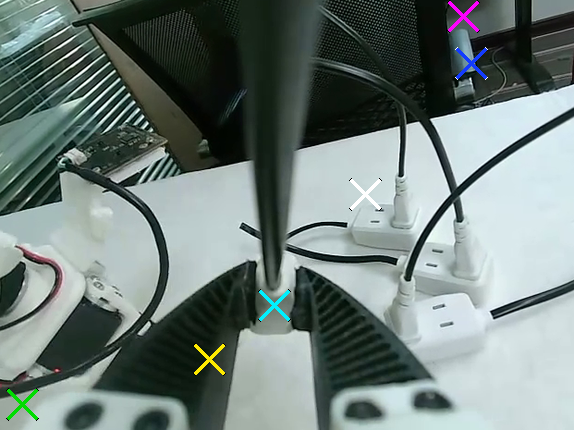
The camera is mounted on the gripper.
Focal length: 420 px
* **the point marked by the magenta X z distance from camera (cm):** 189.2
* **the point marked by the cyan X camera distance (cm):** 12.2
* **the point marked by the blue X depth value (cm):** 71.7
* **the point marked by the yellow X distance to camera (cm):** 9.0
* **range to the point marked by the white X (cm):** 36.5
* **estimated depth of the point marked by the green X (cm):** 32.6
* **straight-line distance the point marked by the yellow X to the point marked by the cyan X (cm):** 3.5
